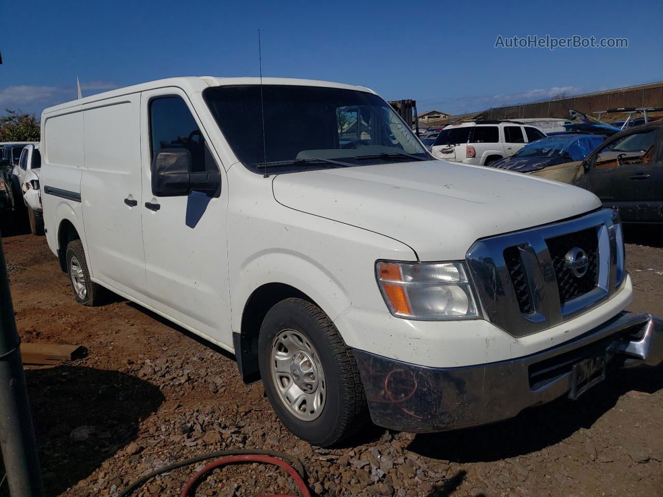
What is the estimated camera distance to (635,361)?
300cm

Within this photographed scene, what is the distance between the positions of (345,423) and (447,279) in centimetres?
92

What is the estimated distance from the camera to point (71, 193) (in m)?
5.18

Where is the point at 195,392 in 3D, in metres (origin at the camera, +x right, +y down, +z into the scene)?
(-0.95, 1.01, 3.74)

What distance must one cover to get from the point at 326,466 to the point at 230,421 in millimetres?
763

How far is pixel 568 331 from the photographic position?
253 centimetres

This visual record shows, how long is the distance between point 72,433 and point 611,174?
7523mm

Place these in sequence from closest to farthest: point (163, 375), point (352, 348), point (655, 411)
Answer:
1. point (352, 348)
2. point (655, 411)
3. point (163, 375)

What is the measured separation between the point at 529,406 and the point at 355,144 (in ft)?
7.13

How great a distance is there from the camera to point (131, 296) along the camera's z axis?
4.59 meters

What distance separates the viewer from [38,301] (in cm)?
622

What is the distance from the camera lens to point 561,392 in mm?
2553

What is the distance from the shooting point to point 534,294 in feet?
8.04

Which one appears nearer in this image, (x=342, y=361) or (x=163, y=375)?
(x=342, y=361)

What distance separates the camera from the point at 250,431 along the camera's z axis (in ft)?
10.5

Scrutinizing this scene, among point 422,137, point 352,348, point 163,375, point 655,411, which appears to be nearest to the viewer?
point 352,348

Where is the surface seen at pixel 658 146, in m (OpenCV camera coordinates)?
(4.44, -1.39, 7.27)

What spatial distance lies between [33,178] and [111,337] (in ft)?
22.1

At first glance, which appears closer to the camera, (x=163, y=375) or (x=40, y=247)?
(x=163, y=375)

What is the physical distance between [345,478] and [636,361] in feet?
5.73

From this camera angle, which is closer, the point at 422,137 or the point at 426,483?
the point at 426,483

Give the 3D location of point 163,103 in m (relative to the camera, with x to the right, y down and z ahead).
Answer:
(-1.21, -1.04, 3.85)

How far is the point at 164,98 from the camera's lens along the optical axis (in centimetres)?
382
